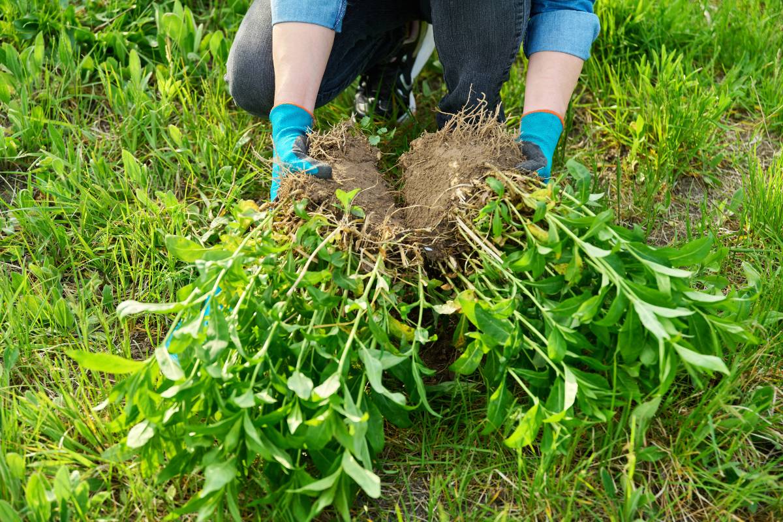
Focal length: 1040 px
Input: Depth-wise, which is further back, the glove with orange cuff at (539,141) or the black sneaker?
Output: black sneaker
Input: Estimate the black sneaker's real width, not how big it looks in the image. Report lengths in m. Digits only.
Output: 0.10
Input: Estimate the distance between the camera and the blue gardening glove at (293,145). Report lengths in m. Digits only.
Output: 1.56
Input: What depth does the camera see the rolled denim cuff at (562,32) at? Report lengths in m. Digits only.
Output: 1.66
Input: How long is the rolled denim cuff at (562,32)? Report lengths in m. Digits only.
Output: 0.12
